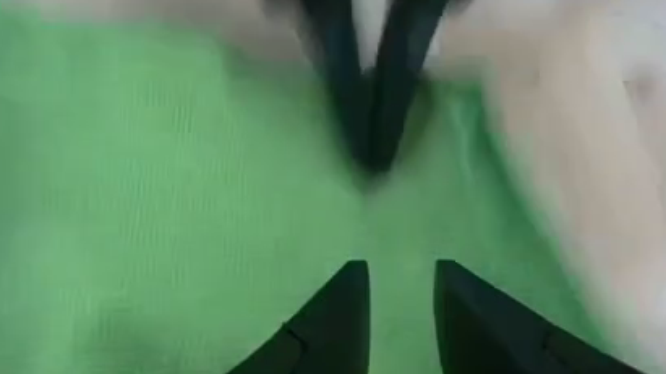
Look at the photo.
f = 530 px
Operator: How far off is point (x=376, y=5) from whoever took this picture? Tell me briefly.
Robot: It's roughly 232 millimetres from the lens.
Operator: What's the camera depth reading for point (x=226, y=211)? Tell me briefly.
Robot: About 159 millimetres from the camera.
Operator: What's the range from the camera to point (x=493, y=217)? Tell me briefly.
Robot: It's roughly 177 millimetres from the lens.
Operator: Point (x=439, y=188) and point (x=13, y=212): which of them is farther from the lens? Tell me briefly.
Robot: I'd go with point (x=439, y=188).
